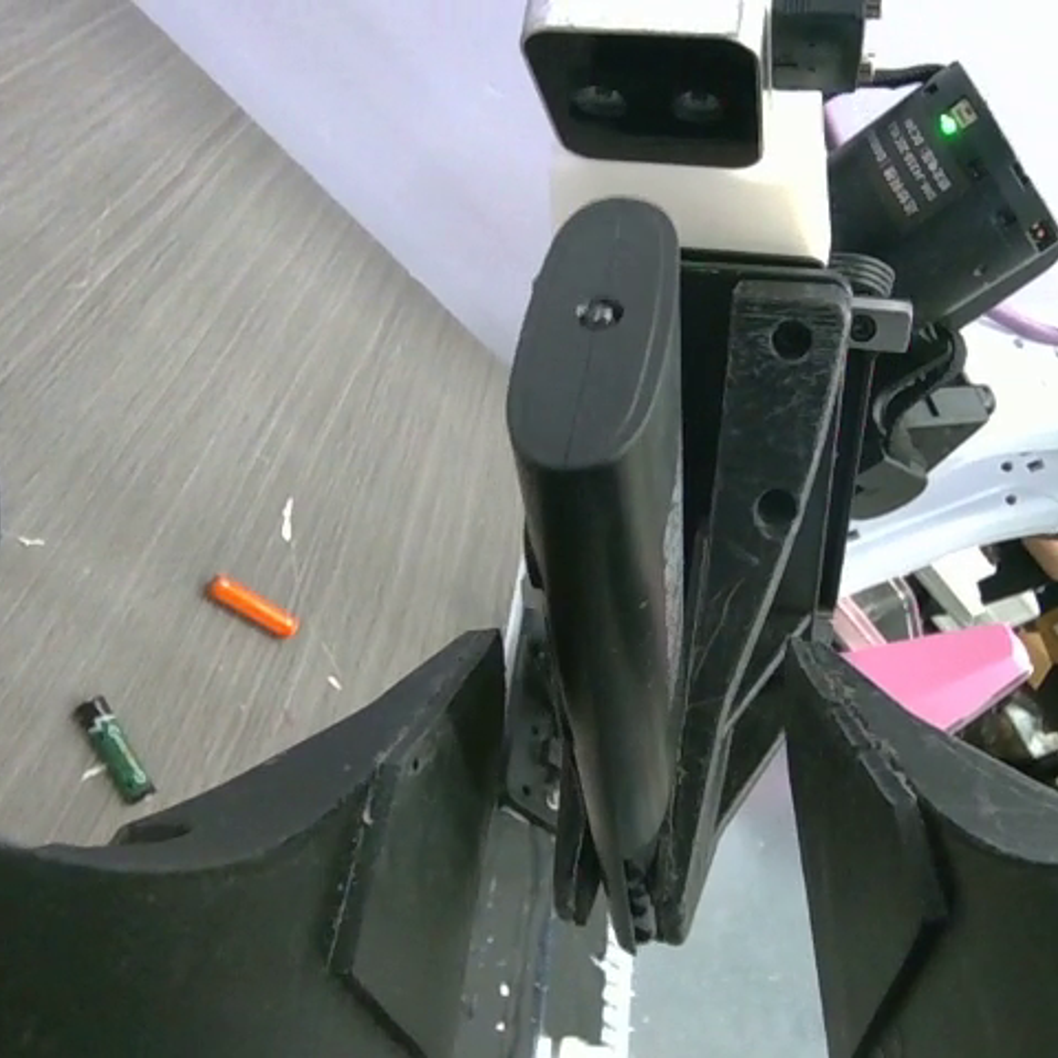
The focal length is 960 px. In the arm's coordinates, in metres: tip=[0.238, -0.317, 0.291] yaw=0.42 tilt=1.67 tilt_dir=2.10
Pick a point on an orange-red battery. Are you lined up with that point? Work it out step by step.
Orange-red battery: pixel (239, 596)
Where the gripper would land, going straight down: left of the image
Error right in the image ≈ 0.025 m
Error up in the image ≈ 0.205 m
Image right, in the arm's axes = (cos(yaw), sin(yaw)) = (cos(0.42), sin(0.42)) = (0.913, 0.408)
Image up, in the arm's axes = (-sin(yaw), cos(yaw)) = (-0.408, 0.913)
Move = error right × image right + error up × image up = 0.025 × (0.913, 0.408) + 0.205 × (-0.408, 0.913) = (-0.061, 0.197) m
New position = tip + move = (0.238, -0.317) + (-0.061, 0.197) = (0.177, -0.120) m
Distance to move = √((-0.061)² + 0.197²) = 0.206 m
Lined up (within 0.02 m)? 0.206 ≥ 0.02, so no
